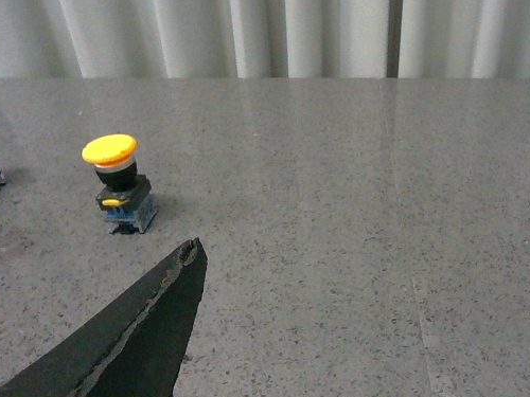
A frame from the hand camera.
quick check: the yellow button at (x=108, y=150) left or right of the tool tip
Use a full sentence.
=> In this image, the yellow button at (x=108, y=150) sits on the gripper's left.
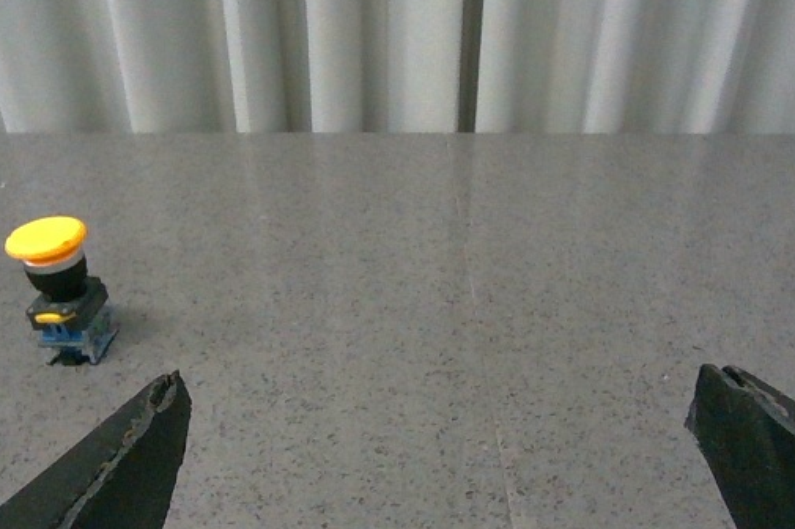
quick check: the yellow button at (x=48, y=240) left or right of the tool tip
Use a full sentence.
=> In this image, the yellow button at (x=48, y=240) sits on the gripper's left.
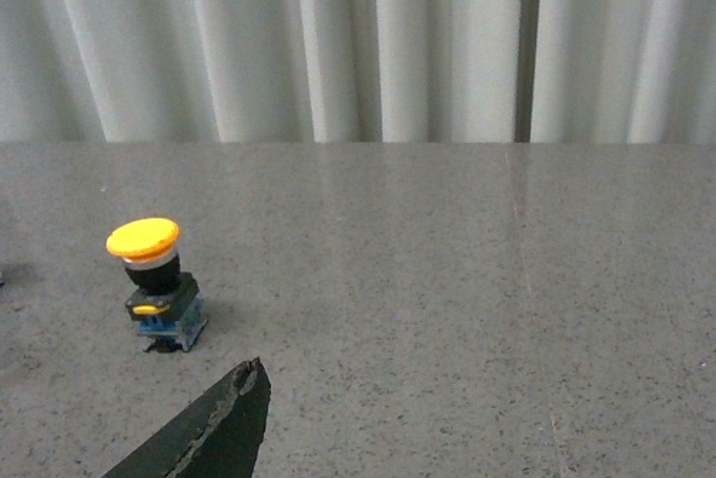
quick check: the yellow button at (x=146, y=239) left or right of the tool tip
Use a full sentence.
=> In this image, the yellow button at (x=146, y=239) sits on the gripper's left.
